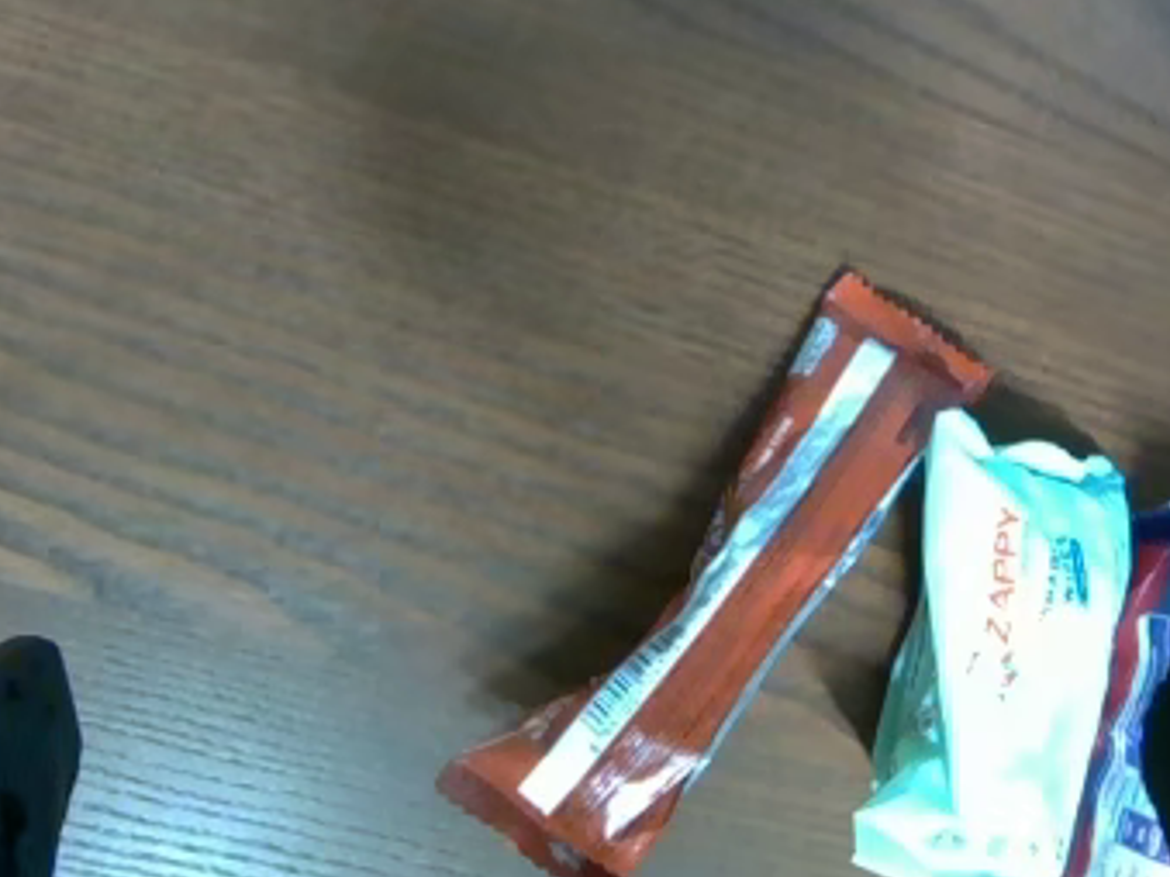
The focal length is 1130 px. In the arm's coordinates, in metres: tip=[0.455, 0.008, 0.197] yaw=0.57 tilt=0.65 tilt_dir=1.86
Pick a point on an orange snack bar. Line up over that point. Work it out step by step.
Orange snack bar: pixel (574, 785)
Where the gripper would land: (438, 562)
Offset right in the picture ≈ 0.030 m
Offset up in the picture ≈ -0.048 m
Picture right, in the arm's axes = (cos(yaw), sin(yaw)) = (cos(0.57), sin(0.57)) = (0.842, 0.540)
Picture up, in the arm's axes = (-sin(yaw), cos(yaw)) = (-0.540, 0.842)
Move = offset right * picture right + offset up * picture up = 0.030 * (0.842, 0.540) + (-0.048) * (-0.540, 0.842) = (0.051, -0.024) m
Target = tip + move = (0.455, 0.008) + (0.051, -0.024) = (0.506, -0.016) m
Distance to move = sqrt(0.051^2 + (-0.024)^2) = 0.056 m
Lined up to begin with (within 0.02 m)? 0.056 >= 0.02, so no
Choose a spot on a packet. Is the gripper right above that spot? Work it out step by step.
Packet: pixel (988, 730)
Where the gripper would land: (438, 562)
Offset right in the picture ≈ 0.127 m
Offset up in the picture ≈ -0.036 m
Picture right, in the arm's axes = (cos(yaw), sin(yaw)) = (cos(0.57), sin(0.57)) = (0.842, 0.540)
Picture up, in the arm's axes = (-sin(yaw), cos(yaw)) = (-0.540, 0.842)
Move = offset right * picture right + offset up * picture up = 0.127 * (0.842, 0.540) + (-0.036) * (-0.540, 0.842) = (0.126, 0.038) m
Target = tip + move = (0.455, 0.008) + (0.126, 0.038) = (0.581, 0.046) m
Distance to move = sqrt(0.126^2 + 0.038^2) = 0.132 m
Lined up (within 0.02 m)? 0.132 >= 0.02, so no
